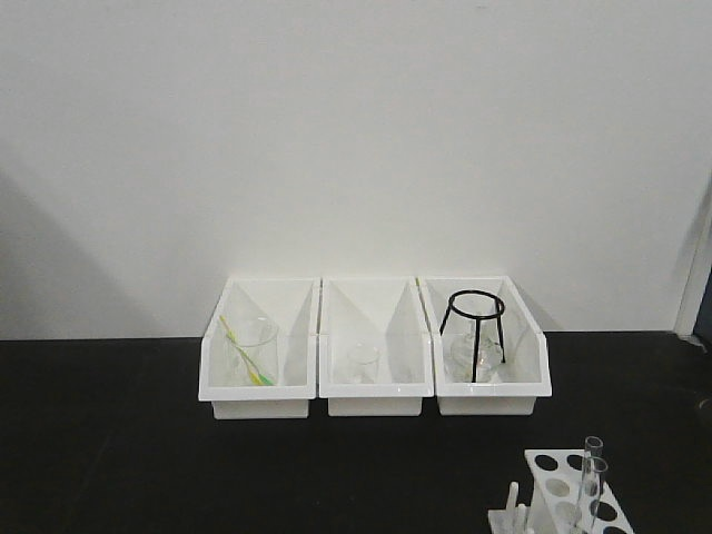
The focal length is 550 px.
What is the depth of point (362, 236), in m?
0.888
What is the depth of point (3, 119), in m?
0.792
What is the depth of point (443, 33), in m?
0.766
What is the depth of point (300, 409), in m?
0.757
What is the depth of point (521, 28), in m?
0.769
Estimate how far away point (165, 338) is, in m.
0.948
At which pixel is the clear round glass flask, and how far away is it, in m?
(488, 353), 0.852 m
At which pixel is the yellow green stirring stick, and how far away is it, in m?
(257, 378), 0.830 m
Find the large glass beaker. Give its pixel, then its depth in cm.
(248, 343), 92.7 cm
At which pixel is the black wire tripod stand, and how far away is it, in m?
(451, 307), 0.920 m
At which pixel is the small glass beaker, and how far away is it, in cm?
(363, 359), 88.0 cm
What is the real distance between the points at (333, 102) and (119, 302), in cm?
49.0
